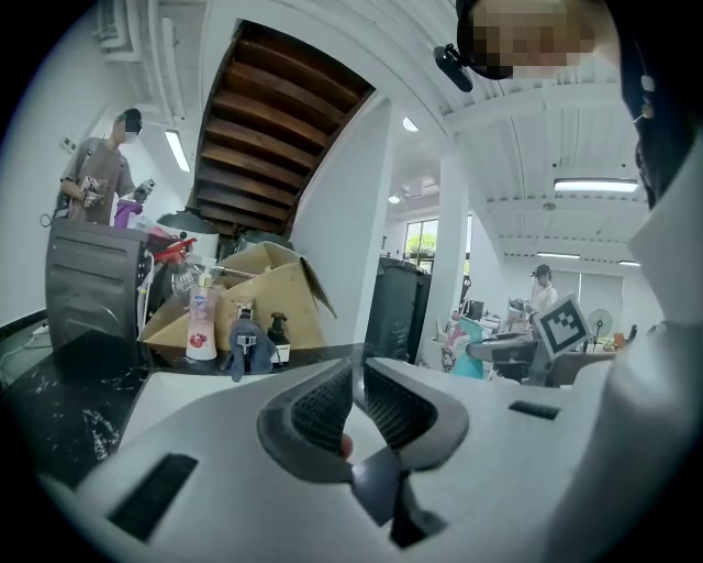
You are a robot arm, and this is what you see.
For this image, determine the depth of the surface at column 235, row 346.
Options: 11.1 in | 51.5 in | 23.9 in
11.1 in
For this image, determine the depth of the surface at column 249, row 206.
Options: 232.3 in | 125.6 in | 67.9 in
67.9 in
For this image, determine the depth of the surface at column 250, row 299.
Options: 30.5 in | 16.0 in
16.0 in
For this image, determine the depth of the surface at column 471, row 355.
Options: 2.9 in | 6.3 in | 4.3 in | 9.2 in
9.2 in
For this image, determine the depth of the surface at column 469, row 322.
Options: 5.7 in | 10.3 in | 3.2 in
10.3 in
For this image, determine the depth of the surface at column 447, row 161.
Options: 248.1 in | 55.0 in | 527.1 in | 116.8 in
55.0 in
